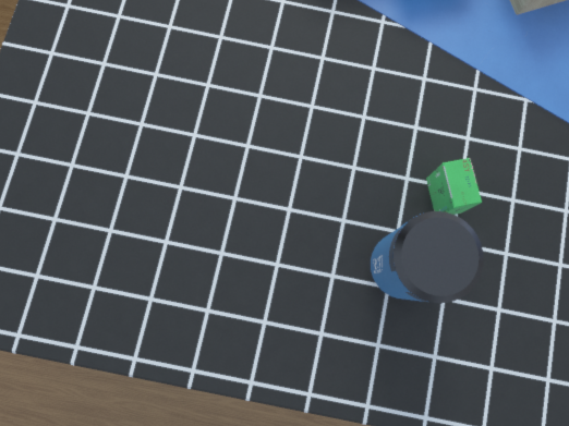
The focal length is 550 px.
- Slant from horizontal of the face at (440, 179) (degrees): 89
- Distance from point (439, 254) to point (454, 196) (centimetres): 9
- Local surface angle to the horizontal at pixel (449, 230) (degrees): 0
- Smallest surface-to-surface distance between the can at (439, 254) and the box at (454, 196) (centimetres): 2
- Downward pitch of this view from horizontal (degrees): 82
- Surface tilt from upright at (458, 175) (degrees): 90
